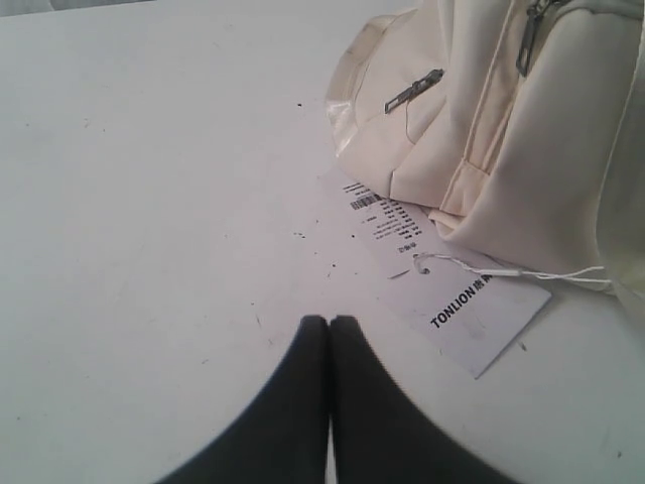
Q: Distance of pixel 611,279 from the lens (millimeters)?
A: approximately 209 millimeters
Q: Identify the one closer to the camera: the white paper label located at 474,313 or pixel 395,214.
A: the white paper label located at 474,313
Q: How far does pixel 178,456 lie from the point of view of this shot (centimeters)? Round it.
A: approximately 21 centimeters
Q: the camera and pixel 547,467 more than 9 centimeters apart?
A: yes
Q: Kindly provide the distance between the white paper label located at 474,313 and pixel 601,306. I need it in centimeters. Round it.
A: approximately 6 centimeters
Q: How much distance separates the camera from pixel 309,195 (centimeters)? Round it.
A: approximately 33 centimeters
